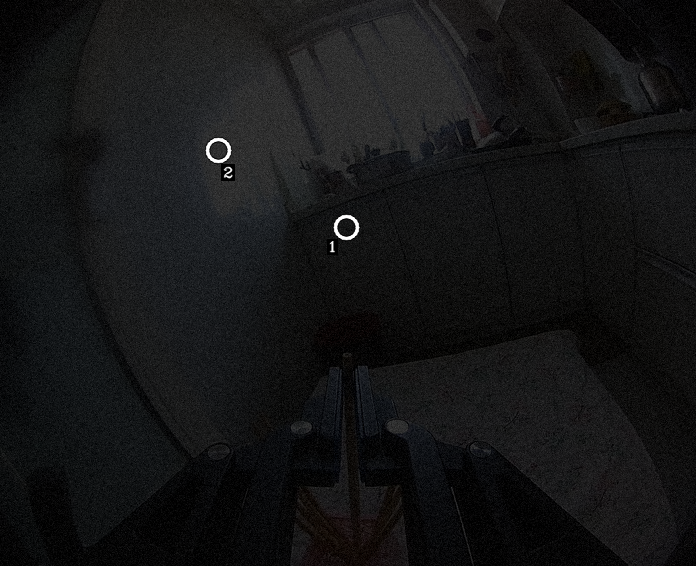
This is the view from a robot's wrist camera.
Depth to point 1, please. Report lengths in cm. Approx. 105 cm.
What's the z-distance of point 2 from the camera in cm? Approx. 69 cm.
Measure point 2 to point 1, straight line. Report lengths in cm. Approx. 57 cm.
